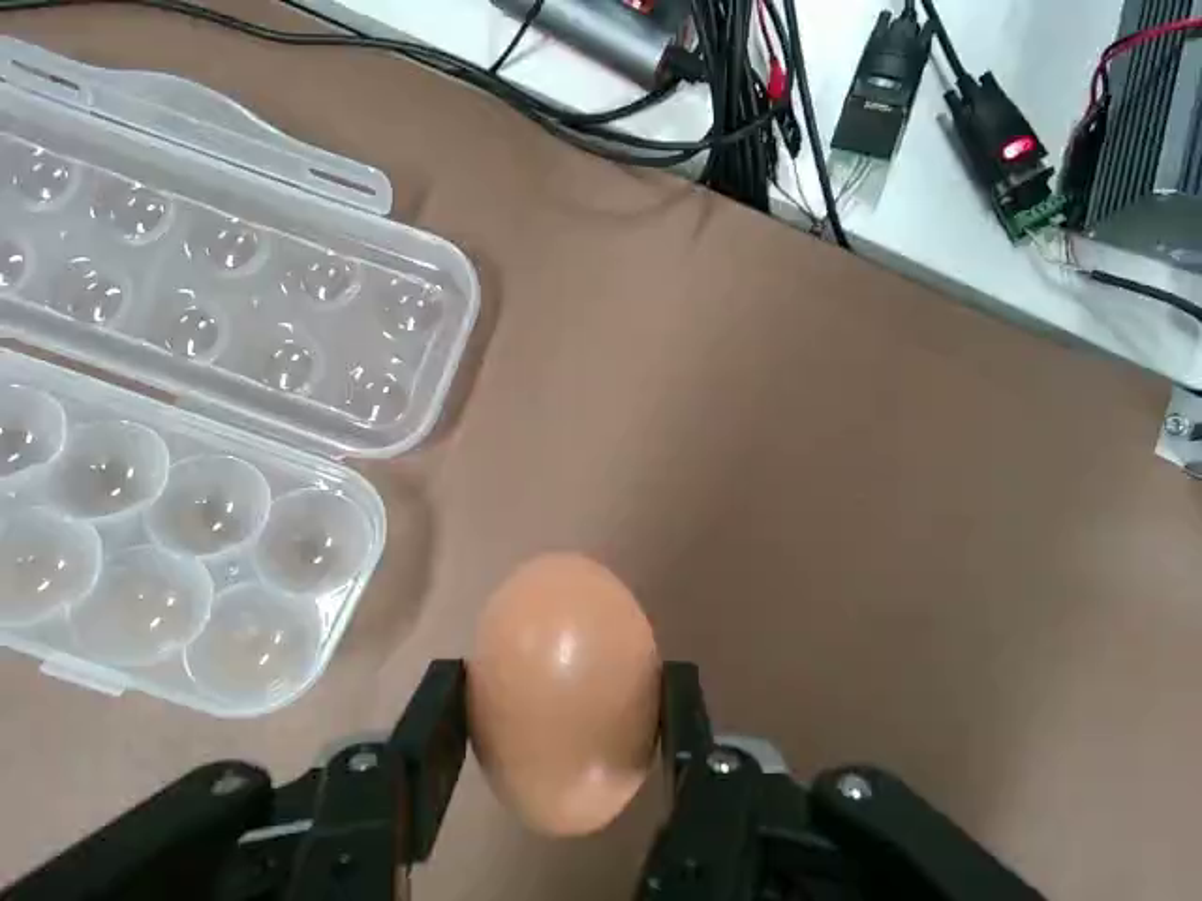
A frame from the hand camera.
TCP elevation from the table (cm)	19.0
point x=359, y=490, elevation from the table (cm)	1.5
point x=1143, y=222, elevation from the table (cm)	2.6
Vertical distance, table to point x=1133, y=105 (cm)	2.6
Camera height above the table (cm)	35.1
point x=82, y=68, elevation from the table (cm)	0.0
